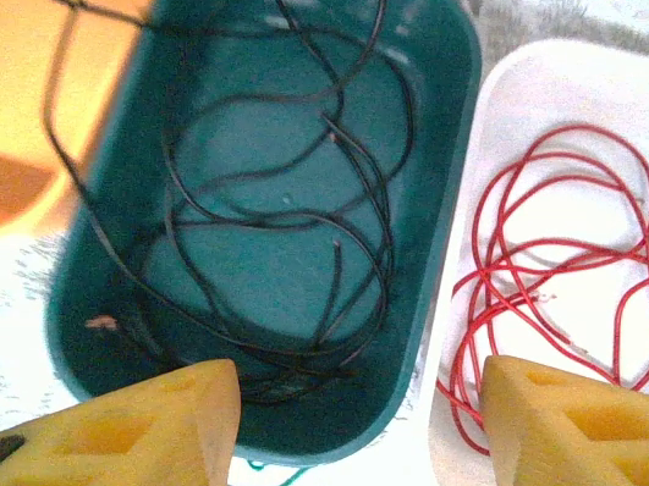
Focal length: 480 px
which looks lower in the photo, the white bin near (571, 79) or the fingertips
The fingertips are lower in the photo.
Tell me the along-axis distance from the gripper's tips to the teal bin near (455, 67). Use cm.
About 19.2 centimeters, forward only.
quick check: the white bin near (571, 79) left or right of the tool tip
I'm going with right.
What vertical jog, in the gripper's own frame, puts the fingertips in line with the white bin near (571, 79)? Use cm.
It's 2.0 centimeters up in the gripper's frame.
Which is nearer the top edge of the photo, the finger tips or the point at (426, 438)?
The finger tips are closer to the top edge than the point at (426, 438).
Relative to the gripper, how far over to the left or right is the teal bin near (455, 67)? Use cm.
About 5.4 centimeters to the right, I think.
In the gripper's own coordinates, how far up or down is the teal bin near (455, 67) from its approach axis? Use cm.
It's 2.8 centimeters up.
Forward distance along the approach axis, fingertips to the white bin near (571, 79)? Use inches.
Still 8.0 inches.
